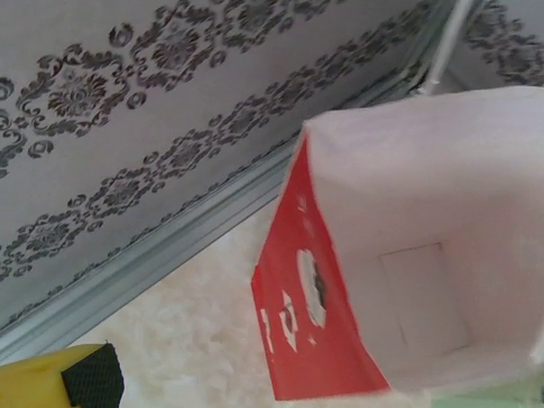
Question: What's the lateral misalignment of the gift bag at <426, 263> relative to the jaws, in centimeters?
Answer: Right: 9.6cm

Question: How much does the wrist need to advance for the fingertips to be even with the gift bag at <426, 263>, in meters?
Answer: ~0.329m

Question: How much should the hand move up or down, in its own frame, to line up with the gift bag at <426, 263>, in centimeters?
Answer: Down: 18.7cm

